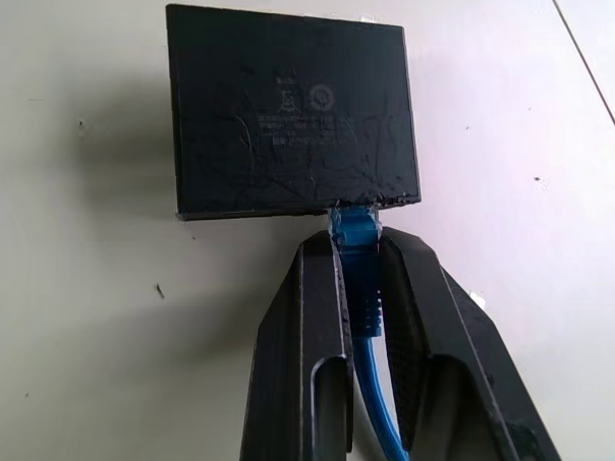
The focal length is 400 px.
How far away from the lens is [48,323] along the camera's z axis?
0.088 meters

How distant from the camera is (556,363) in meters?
0.124

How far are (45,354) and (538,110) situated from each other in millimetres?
173

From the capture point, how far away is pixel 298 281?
7.6cm

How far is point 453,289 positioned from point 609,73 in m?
0.158

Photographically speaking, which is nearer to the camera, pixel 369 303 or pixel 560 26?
pixel 369 303

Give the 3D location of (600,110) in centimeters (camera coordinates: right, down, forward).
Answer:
(11.8, -4.9, 16.3)

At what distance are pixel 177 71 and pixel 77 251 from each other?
4.8cm

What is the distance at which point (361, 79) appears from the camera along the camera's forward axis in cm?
9.2

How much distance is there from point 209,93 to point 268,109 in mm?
13

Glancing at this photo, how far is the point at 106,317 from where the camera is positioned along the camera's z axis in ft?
0.300

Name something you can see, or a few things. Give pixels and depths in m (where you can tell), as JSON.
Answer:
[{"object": "blue Ethernet cable", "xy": [364, 285]}, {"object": "small black box", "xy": [290, 112], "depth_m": 0.088}]

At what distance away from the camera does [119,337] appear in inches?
3.58

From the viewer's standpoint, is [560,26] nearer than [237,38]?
No

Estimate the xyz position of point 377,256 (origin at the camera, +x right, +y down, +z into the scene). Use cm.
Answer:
(1.6, 0.6, 9.4)

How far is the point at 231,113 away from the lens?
3.36 inches

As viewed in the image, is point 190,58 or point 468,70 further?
point 468,70

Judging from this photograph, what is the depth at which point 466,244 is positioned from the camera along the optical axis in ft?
0.406
